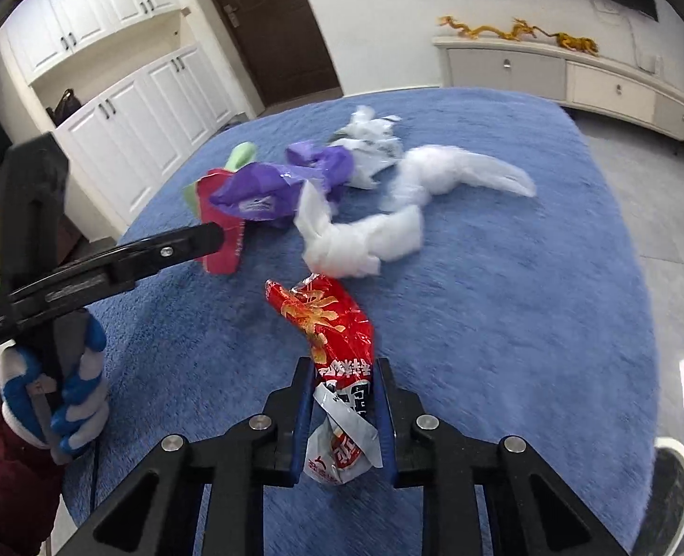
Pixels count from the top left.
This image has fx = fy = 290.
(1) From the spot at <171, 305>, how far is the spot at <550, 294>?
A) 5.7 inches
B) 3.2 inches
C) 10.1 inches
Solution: C
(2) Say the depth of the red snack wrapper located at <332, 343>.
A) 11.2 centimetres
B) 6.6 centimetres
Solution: A
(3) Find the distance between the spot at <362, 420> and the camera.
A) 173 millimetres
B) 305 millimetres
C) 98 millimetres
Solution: C
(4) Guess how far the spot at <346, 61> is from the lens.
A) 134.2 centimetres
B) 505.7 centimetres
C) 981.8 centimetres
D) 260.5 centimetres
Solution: A
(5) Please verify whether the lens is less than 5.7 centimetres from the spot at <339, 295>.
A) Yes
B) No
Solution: B
